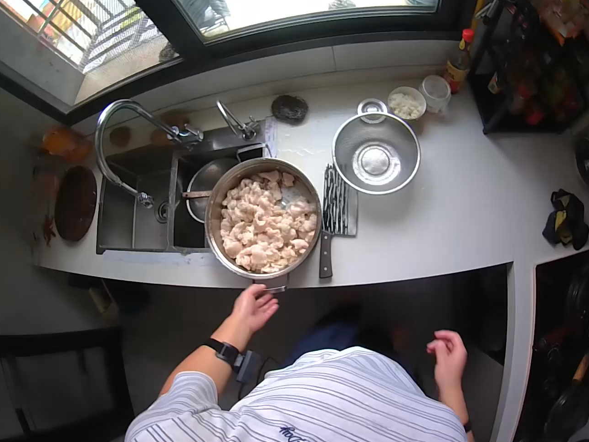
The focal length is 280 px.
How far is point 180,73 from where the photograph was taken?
67.5 centimetres

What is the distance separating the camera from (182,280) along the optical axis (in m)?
0.83

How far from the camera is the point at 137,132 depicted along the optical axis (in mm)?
953

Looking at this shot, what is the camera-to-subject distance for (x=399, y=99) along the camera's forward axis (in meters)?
0.68

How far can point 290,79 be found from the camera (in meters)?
0.78

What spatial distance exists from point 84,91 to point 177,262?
33.84 inches

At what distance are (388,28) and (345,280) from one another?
0.68 meters

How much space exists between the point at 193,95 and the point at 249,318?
2.219 feet

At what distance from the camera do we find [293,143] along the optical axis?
2.589ft

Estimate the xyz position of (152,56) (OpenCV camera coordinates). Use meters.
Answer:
(-0.512, -0.569, 0.772)

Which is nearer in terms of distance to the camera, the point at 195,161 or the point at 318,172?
the point at 318,172

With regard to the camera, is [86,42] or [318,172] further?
[86,42]

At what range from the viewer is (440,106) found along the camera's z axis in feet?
2.20

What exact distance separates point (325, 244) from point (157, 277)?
0.56m

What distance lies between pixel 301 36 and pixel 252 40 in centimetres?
12.9

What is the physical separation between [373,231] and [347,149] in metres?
0.23

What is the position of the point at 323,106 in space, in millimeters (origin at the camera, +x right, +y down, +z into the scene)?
(87, -342, 788)

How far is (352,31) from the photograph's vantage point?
0.59 metres

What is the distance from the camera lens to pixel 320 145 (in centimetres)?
77.2

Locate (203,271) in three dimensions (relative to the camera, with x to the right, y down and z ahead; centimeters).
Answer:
(-27.4, 15.6, 81.2)
